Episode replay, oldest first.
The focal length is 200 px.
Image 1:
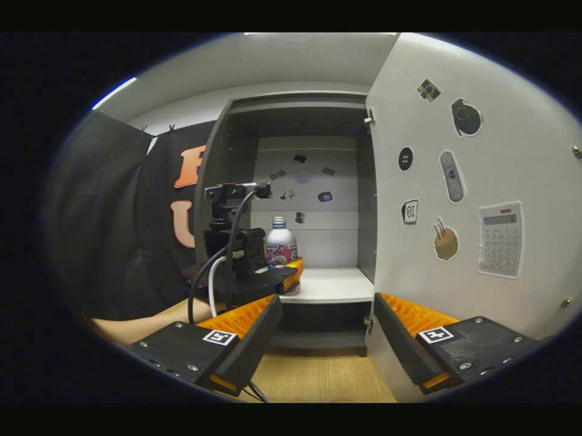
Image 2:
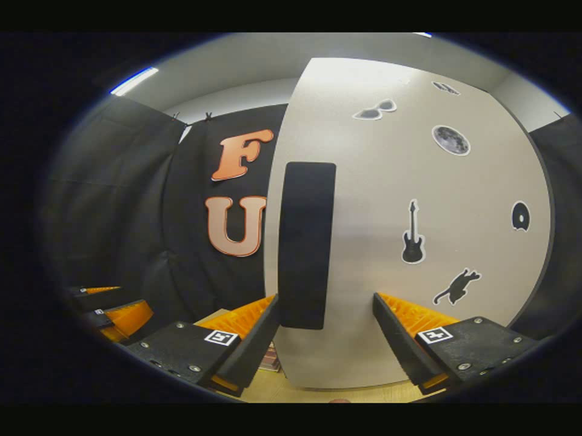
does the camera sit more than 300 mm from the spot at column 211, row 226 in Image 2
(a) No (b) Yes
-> (b) Yes
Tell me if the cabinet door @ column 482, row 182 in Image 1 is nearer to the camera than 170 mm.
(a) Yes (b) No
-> (a) Yes
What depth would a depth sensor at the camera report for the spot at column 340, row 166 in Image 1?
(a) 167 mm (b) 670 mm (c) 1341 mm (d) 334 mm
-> (b) 670 mm
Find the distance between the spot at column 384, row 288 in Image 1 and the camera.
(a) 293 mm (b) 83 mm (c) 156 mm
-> (a) 293 mm
